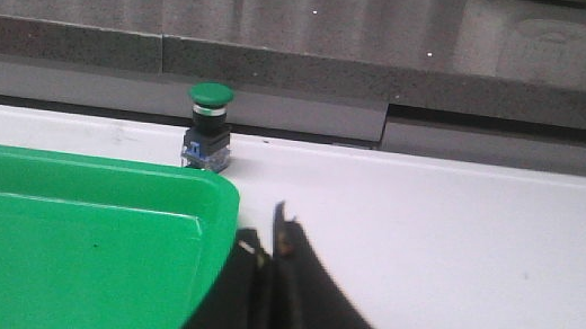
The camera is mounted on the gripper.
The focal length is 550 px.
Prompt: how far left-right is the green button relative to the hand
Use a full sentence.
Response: The horizontal offset in the image from the tool tip to the green button is 0.049 meters left.

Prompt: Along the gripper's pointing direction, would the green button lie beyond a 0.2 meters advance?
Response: Yes

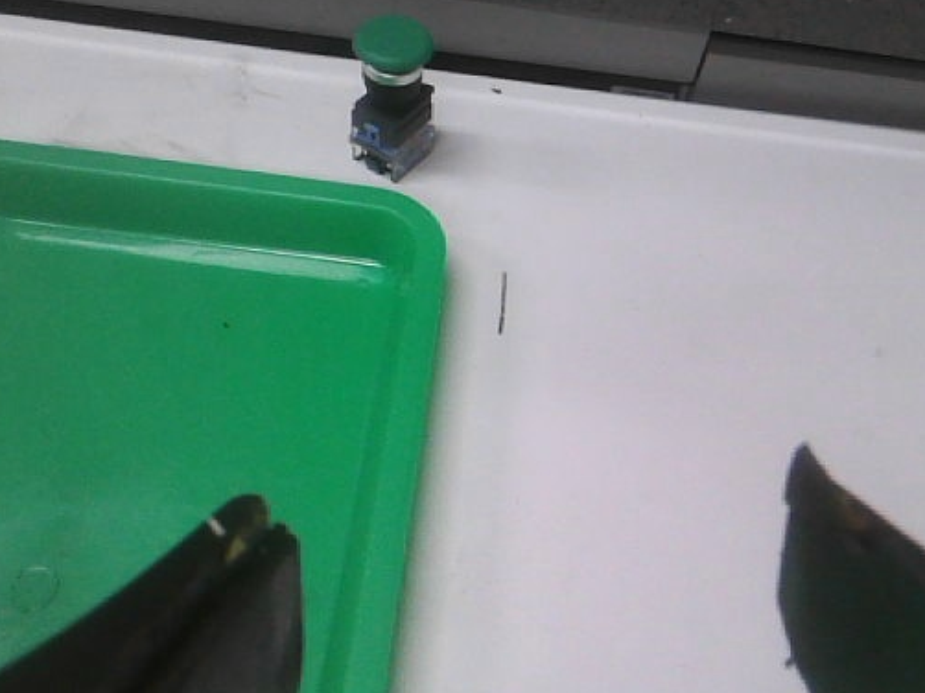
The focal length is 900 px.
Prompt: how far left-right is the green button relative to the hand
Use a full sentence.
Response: The horizontal offset in the image from the tool tip to the green button is 0.063 meters left.

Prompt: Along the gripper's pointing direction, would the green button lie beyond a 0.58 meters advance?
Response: No

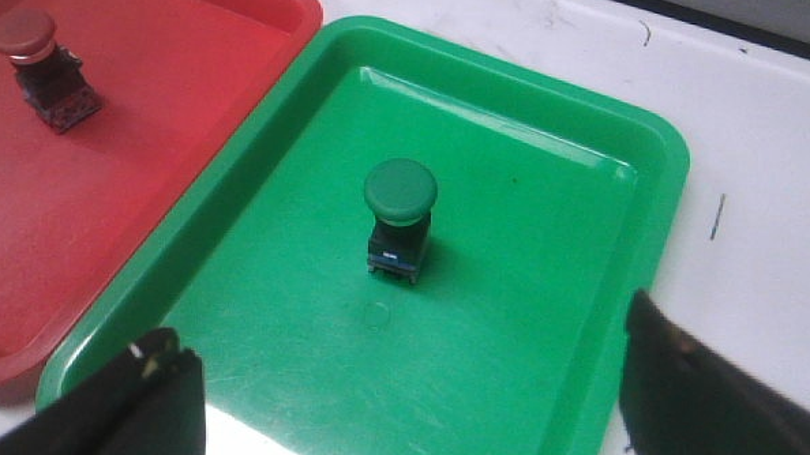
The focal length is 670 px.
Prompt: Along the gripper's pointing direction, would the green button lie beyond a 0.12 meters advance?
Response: Yes

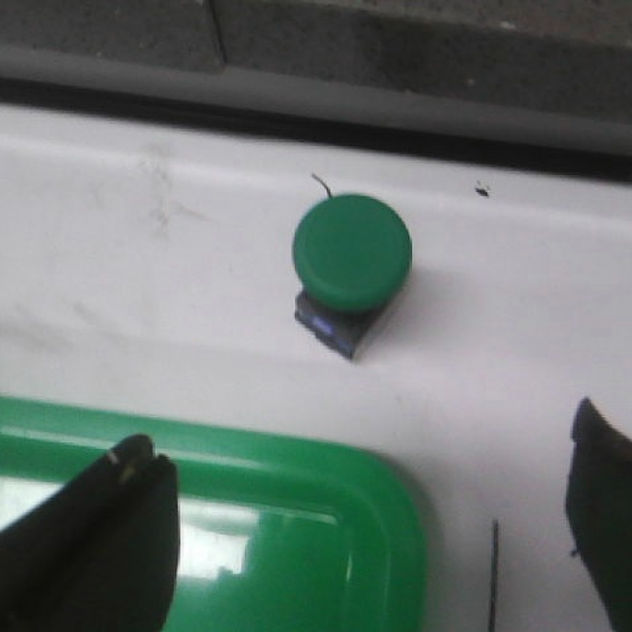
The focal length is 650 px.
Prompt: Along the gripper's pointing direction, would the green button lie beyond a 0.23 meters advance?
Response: No

